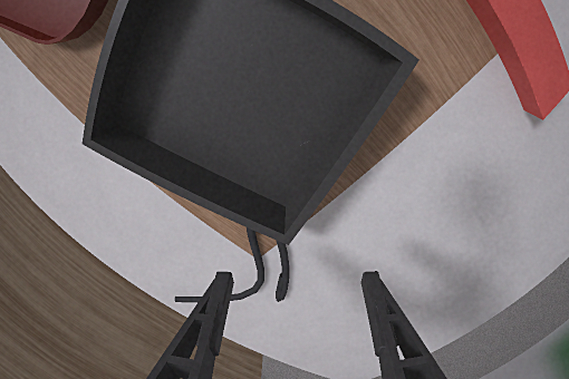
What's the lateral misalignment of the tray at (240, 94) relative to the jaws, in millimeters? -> 33 millimeters left
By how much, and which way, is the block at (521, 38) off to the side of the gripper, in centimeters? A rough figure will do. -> 13 centimeters right
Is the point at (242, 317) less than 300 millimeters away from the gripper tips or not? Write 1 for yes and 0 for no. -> 1
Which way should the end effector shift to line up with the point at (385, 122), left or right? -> right
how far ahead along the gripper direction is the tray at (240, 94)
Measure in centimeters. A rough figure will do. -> approx. 7 centimeters
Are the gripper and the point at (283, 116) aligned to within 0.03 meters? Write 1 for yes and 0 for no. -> 0
